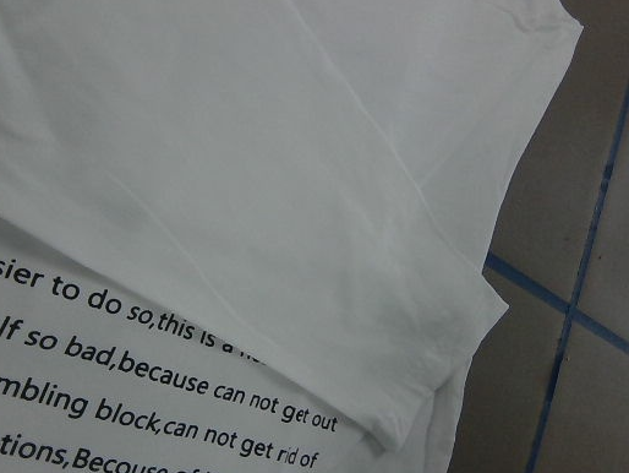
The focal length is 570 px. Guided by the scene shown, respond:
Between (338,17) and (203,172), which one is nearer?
(203,172)

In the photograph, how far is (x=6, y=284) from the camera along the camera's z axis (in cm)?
22.6

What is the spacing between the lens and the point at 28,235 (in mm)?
231

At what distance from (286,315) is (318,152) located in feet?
0.30

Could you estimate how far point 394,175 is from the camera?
13.69 inches

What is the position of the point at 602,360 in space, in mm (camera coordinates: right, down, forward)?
(258, 111, 514)

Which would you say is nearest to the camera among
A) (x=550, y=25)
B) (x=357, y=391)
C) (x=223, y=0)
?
(x=223, y=0)

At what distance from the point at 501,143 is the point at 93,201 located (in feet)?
0.93

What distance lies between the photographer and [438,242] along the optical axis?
0.37 metres

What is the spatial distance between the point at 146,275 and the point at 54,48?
0.338ft

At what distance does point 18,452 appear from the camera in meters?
0.23

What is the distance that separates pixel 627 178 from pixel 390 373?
0.33 metres

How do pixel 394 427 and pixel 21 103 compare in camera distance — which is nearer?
pixel 21 103

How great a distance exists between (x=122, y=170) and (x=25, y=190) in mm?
41

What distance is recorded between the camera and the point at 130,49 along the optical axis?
0.832 feet

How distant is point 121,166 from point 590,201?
0.40 meters

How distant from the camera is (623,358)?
53.6 cm

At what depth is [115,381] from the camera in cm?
25.3

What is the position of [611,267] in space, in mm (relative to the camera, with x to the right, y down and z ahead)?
(266, 28, 517)

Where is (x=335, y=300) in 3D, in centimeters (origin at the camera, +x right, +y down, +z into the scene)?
(1.2, 3.7, 32.4)

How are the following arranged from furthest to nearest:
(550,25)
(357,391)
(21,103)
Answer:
(550,25) > (357,391) > (21,103)

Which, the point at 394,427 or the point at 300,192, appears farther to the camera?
the point at 394,427

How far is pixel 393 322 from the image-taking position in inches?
13.80
